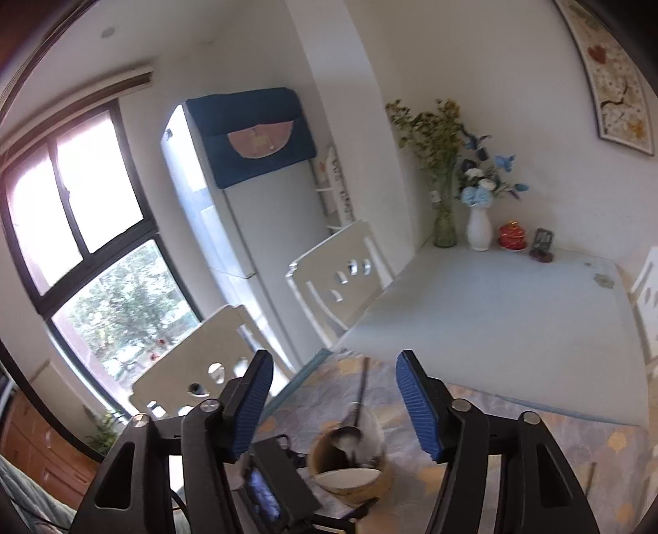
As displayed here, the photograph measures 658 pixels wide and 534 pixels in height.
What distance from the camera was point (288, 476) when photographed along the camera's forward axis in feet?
0.628

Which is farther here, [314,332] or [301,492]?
[314,332]

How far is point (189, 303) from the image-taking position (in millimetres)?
1560

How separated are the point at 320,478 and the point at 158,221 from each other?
1621mm

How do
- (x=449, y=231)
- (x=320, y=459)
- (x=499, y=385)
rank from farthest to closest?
(x=449, y=231), (x=499, y=385), (x=320, y=459)

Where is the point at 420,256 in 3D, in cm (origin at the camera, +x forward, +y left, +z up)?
(84.0, -31.5, 12.2)

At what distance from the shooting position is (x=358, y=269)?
0.814m

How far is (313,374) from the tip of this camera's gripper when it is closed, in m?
0.416

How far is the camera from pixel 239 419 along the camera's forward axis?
7.8 cm

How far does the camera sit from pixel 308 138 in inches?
41.52

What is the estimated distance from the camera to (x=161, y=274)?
4.661 feet

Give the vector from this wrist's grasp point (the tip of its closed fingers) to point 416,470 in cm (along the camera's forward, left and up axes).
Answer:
(16.4, -12.7, -23.0)

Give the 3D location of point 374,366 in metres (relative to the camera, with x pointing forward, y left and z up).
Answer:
(0.496, -0.088, -0.151)

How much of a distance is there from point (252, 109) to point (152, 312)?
1424mm

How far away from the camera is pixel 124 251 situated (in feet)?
3.810

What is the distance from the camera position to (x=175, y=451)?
0.212ft

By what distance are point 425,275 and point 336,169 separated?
50.7 centimetres

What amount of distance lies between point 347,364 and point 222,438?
0.470 meters

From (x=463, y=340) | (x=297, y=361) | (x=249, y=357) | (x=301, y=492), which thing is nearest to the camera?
(x=301, y=492)

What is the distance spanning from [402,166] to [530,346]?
0.641 m

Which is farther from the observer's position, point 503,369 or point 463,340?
point 463,340

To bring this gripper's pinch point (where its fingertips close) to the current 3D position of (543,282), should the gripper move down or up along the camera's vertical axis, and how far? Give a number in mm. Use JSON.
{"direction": "up", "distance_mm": 63}

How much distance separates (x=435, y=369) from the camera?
0.448 meters

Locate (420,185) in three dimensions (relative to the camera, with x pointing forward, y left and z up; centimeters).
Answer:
(79.1, -31.2, 37.1)

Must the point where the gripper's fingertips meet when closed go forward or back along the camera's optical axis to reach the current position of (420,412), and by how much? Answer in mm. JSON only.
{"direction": "back", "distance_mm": 41}

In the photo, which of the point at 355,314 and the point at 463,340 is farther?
the point at 355,314

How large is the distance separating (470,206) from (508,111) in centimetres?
37.3
